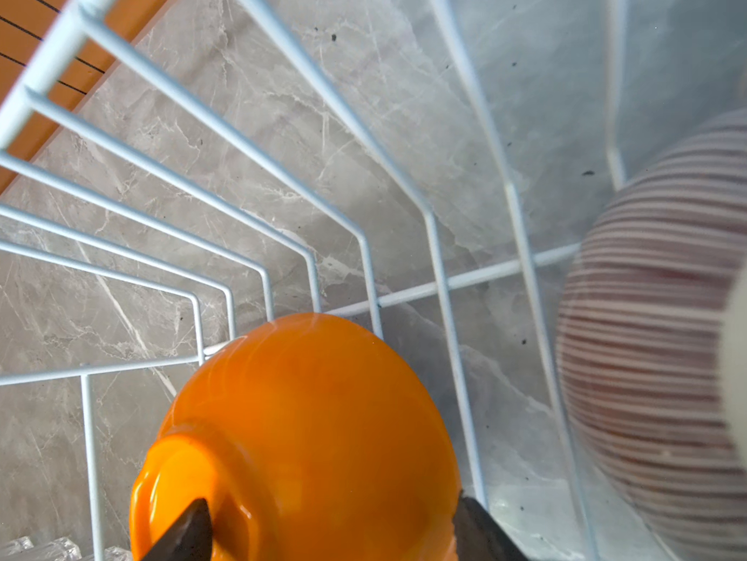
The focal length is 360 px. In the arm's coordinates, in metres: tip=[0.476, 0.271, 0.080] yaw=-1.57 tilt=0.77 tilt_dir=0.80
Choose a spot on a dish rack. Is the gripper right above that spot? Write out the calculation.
Dish rack: pixel (78, 25)
Where the gripper would land: (330, 517)
Offset right in the picture ≈ -0.016 m
Offset up in the picture ≈ 0.095 m
Picture right, in the arm's axes = (cos(yaw), sin(yaw)) = (cos(-1.57), sin(-1.57)) = (0.001, -1.000)
Picture up, in the arm's axes = (-sin(yaw), cos(yaw)) = (1.000, 0.001)
Move = offset right × picture right + offset up × picture up = -0.016 × (0.001, -1.000) + 0.095 × (1.000, 0.001) = (0.095, 0.016) m
Goal = tip + move = (0.476, 0.271) + (0.095, 0.016) = (0.571, 0.287) m
Length of the move = √(0.095² + 0.016²) = 0.096 m
Lined up (within 0.02 m)? 0.096 ≥ 0.02, so no
